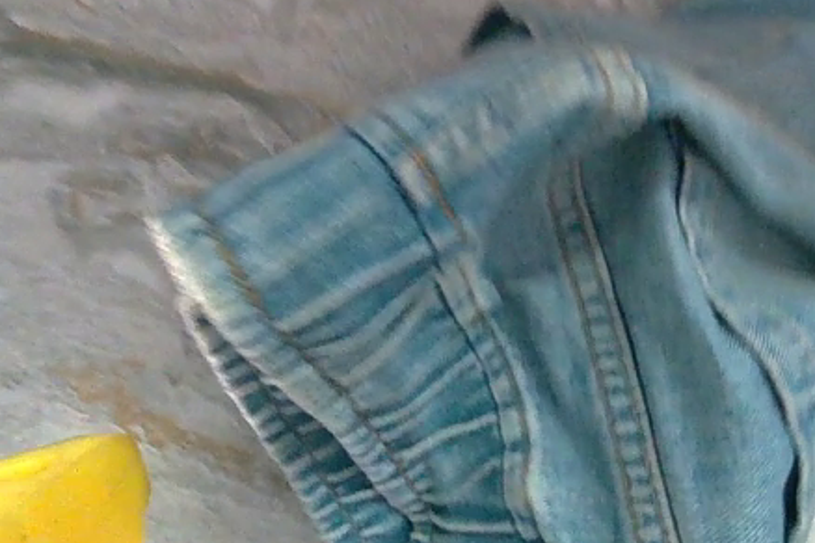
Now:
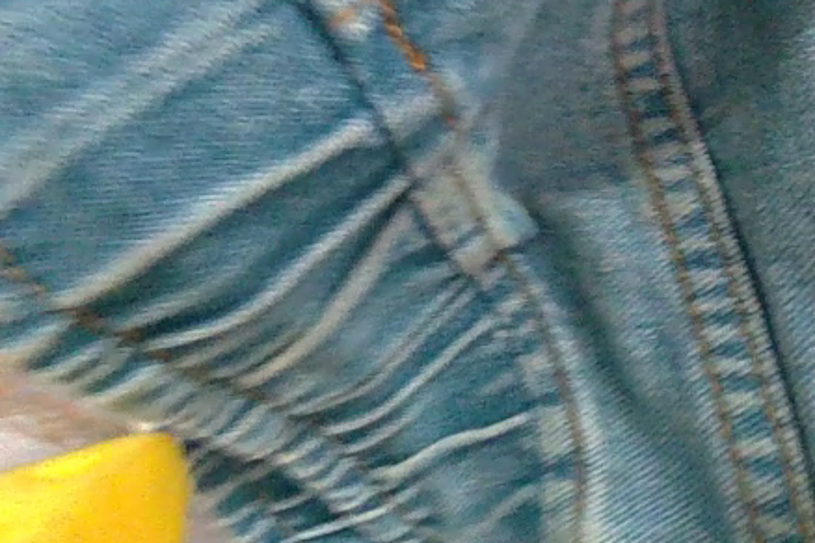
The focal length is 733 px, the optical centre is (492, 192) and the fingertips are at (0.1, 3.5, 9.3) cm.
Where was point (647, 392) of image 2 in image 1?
[565, 399]
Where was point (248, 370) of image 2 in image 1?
[344, 374]
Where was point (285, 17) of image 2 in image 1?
[391, 194]
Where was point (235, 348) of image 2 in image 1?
[342, 360]
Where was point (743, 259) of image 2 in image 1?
[621, 319]
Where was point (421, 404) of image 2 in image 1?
[428, 409]
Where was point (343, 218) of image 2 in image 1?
[405, 292]
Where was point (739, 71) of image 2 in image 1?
[621, 210]
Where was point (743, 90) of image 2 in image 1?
[623, 221]
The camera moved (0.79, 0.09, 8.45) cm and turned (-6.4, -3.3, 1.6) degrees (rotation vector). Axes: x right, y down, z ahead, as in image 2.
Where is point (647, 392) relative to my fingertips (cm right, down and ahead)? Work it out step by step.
Match in image 1: (565, 399)
Lens distortion: small
Without the rotation = (565, 399) rotated by (6.4, 3.3, -1.6) degrees = (610, 312)
Shift in y = 312 - 392 = -80 px
Pixels from centre = 312 - 192 = 120 px
Depth = (focal length * move down - pixels from centre * move ahead) / shift = (733 * 0.09 - 120 * 8.45) / (-80) = (65.97 - 1014) / (-80) = -948.03 / (-80) = 11.9 cm
Right of the camera = (x - centre x) * depth / focal length = (647 - 492) * 11.9 / 733 = 2.5 cm
Down from the camera = (y - centre y) * depth / focal length = (392 - 192) * 11.9 / 733 = 3.2 cm
Offset = (right, down, depth) - fingertips = (2.5, 3.2, 11.9) - (0.1, 3.5, 9.3) = (2.4, -0.3, 2.6) cm
Would the fingertips close on that exact spot? no
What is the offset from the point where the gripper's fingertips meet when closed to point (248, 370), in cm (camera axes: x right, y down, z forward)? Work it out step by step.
Match in image 1: (344, 374)
Lens distortion: small
Without the rotation = (344, 374) rotated by (6.4, 3.3, -1.6) degrees = (394, 291)
Shift in x = 394 - 248 = 146 px
Pixels from centre = 394 - 492 = -98 px
Depth = (focal length * move right - pixels from centre * move ahead) / shift = (733 * 0.79 - (-98) * 8.45) / 146 = (579.07 - (-828.1)) / 146 = 1407.17 / 146 = 9.6 cm
Right of the camera = (x - centre x) * depth / focal length = (248 - 492) * 9.6 / 733 = -3.2 cm
Down from the camera = (y - centre y) * depth / focal length = (370 - 192) * 9.6 / 733 = 2.3 cm
Offset = (right, down, depth) - fingertips = (-3.2, 2.3, 9.6) - (0.1, 3.5, 9.3) = (-3.3, -1.2, 0.3) cm
Would the fingertips close on that exact spot? maybe
